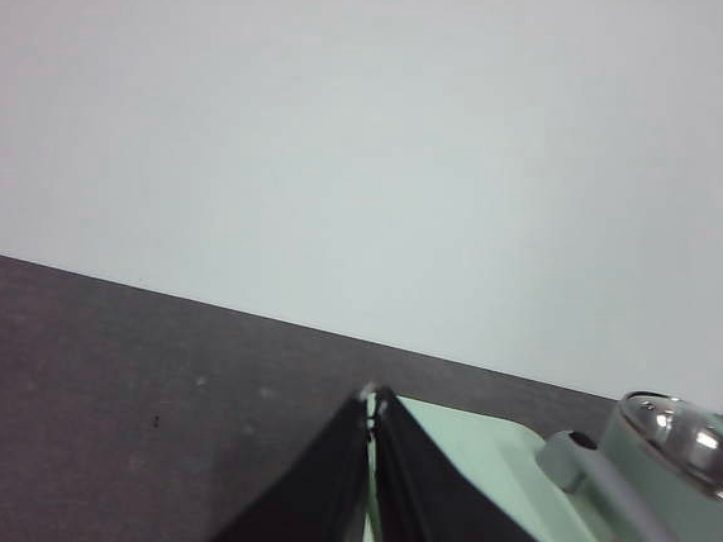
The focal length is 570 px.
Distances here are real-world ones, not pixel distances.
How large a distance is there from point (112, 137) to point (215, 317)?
0.242 meters

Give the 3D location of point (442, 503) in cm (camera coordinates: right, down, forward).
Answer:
(1.1, 3.1, 7.7)

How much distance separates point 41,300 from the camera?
616mm

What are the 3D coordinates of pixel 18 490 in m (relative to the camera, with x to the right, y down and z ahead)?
(-0.216, 0.139, 0.368)

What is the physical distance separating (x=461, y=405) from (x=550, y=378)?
24.2 cm

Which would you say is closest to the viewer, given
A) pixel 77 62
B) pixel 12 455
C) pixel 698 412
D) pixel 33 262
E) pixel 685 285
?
pixel 12 455

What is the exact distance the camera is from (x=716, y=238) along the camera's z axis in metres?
0.837

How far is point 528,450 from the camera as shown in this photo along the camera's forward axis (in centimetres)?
45.0

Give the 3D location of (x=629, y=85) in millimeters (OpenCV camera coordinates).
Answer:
(350, -243, 748)

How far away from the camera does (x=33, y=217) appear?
68.5 cm

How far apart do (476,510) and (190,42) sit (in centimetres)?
68.0

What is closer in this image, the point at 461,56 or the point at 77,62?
the point at 77,62

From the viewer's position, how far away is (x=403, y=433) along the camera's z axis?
98mm

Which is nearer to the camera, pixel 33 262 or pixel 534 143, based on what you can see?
pixel 33 262

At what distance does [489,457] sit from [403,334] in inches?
15.55

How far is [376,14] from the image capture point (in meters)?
0.676

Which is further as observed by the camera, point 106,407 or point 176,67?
point 176,67

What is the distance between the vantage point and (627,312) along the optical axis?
0.854 metres

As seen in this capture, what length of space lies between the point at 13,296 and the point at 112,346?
0.426 ft

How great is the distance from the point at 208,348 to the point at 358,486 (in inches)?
21.95

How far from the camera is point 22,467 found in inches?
15.24

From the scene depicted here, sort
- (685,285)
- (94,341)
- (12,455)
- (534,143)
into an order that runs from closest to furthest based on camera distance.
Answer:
(12,455) < (94,341) < (534,143) < (685,285)

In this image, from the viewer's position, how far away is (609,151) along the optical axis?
771 mm
